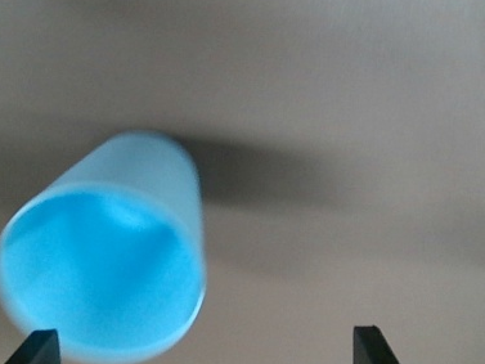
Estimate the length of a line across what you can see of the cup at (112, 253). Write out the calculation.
Real size ≈ 7.7 cm
Edges: (55, 181), (180, 337)
Apparent size = √((180 − 55)² + (337 − 181)²) = 200 px
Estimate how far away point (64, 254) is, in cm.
23.1
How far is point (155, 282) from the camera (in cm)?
23.3
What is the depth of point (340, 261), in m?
0.28
